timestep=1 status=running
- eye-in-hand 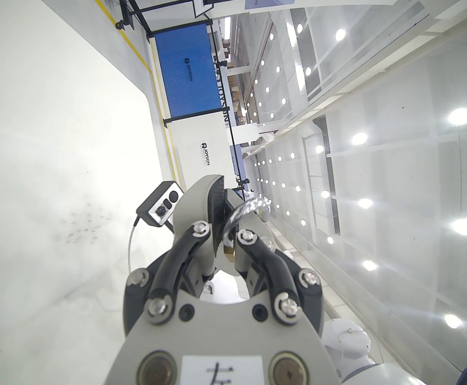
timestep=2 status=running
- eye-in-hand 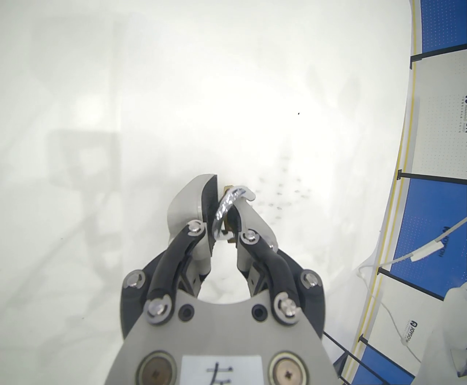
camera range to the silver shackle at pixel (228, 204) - 11.3 cm
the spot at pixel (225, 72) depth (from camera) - 13.6 cm
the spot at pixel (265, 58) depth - 15.1 cm
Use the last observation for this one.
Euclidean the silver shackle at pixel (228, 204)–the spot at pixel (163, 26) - 12.6 cm
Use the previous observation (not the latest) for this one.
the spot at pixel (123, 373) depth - 4.5 cm
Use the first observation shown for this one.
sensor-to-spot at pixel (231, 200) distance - 12.6 cm
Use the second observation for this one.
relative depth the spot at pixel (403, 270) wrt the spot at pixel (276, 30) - 219.7 cm
